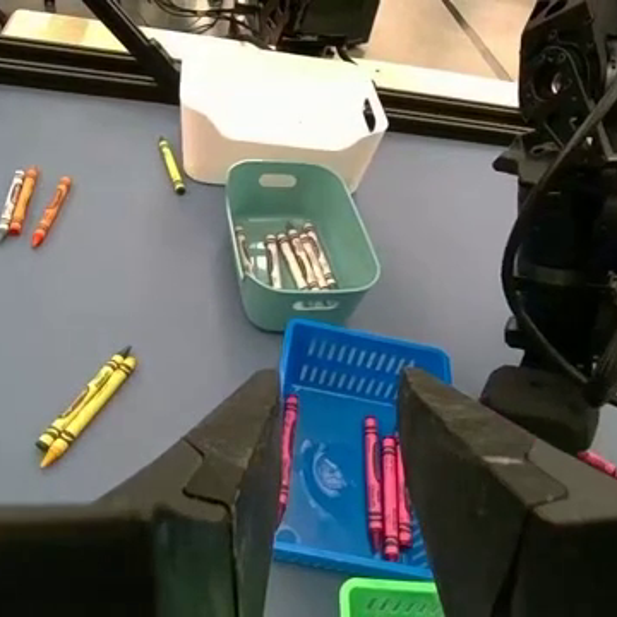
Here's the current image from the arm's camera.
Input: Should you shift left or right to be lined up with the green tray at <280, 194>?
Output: For the green tray at <280, 194>, it's left.
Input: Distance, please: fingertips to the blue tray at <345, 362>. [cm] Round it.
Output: About 28 cm from the blue tray at <345, 362>.
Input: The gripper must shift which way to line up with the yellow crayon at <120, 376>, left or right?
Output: Left, no doubt.
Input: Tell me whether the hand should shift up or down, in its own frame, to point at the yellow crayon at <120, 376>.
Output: You'd move down.
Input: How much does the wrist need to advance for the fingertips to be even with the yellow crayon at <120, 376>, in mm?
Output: Still 240 mm.
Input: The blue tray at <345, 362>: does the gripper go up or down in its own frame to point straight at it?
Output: You'd move down.
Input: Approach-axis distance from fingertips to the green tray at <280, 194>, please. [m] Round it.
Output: 0.41 m ahead.
